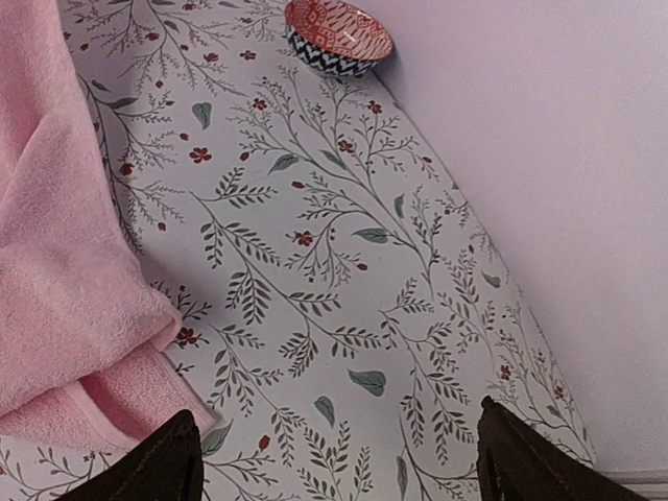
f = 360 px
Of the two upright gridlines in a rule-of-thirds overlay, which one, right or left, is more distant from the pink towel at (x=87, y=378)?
Right

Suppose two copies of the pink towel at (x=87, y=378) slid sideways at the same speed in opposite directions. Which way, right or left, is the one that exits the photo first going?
Left

